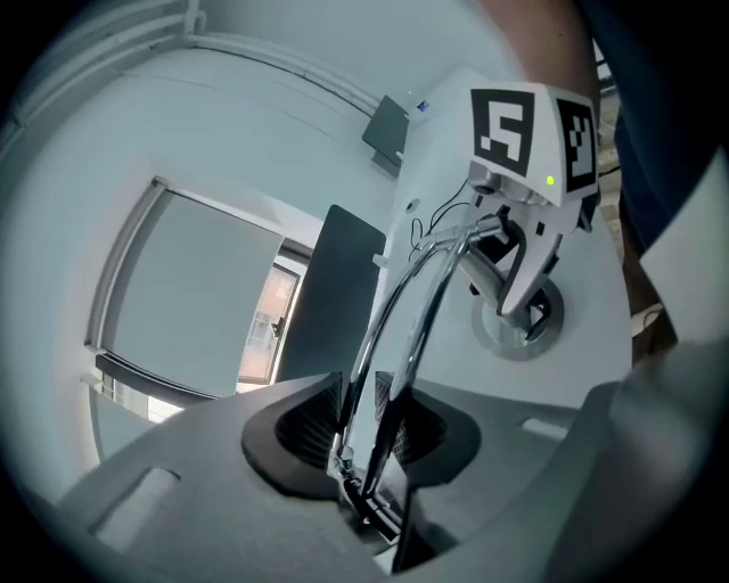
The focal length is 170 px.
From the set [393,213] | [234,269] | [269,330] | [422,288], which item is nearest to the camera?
[422,288]

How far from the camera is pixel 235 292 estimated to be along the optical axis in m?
0.572

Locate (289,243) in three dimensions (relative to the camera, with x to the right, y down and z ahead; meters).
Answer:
(-0.334, -0.216, 0.740)

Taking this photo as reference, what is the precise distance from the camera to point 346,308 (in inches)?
20.19

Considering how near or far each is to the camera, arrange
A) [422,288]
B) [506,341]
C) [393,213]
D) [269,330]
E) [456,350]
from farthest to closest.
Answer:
[269,330] > [393,213] > [422,288] > [456,350] > [506,341]

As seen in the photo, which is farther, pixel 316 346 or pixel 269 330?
pixel 269 330

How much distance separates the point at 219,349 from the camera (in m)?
0.508

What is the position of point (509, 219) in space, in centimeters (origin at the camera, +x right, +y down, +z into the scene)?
(13.2, -6.4, 12.1)

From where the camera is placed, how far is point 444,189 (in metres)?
0.487

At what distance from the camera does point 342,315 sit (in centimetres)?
50.1

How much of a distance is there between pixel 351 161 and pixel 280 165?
0.360 metres

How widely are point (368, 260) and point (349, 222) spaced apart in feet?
0.465

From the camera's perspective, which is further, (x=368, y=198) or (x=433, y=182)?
(x=368, y=198)

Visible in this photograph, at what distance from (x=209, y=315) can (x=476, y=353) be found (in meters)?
0.804

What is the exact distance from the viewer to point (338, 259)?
1.689 feet

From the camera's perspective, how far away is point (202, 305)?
1.628ft

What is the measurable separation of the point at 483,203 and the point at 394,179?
36.35 inches

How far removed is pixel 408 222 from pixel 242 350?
78.7 cm

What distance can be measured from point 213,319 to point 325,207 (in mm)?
591

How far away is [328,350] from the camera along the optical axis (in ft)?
1.526

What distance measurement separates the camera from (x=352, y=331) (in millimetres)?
513

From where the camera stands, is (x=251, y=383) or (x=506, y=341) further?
(x=251, y=383)

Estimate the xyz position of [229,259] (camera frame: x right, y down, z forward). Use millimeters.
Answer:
(-522, -122, 571)
